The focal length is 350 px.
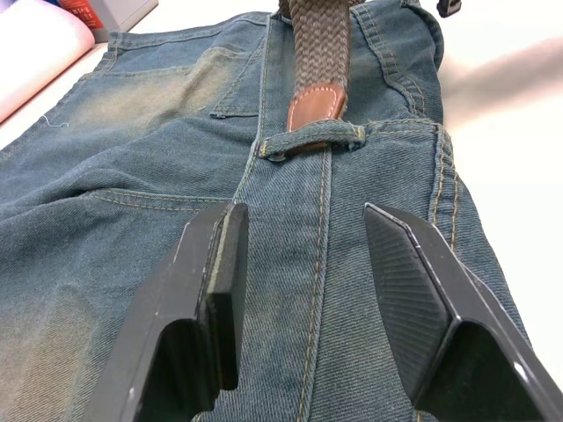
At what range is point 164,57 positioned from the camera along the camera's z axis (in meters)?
0.366

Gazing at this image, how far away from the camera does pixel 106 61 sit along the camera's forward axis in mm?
404

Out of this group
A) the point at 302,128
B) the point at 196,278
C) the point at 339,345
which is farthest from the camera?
the point at 302,128

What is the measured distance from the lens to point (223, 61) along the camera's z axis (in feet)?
1.026

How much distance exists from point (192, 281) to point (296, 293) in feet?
0.279

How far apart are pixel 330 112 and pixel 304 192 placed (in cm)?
5.1

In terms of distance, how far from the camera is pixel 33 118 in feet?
1.239

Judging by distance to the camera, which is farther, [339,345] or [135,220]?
[135,220]

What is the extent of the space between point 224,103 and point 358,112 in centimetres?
10.7

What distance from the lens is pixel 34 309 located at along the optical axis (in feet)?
0.623

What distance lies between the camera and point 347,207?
15.0 cm

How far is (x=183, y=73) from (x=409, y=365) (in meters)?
0.328

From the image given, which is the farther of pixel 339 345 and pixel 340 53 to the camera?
pixel 340 53

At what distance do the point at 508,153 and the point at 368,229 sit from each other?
131mm

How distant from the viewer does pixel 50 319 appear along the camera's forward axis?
18.2 cm

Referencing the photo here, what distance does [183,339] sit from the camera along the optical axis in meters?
0.056

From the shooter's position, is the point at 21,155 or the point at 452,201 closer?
the point at 452,201

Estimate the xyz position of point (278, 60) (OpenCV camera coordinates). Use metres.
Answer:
(0.001, -0.112, 0.259)

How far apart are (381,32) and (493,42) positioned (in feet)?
0.261

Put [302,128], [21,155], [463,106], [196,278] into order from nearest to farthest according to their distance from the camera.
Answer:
1. [196,278]
2. [302,128]
3. [463,106]
4. [21,155]

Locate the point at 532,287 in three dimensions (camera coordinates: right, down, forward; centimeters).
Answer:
(10.3, 3.2, 13.3)

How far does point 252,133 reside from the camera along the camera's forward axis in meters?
0.228

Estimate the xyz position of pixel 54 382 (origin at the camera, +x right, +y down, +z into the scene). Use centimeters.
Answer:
(-10.3, 8.2, 15.8)
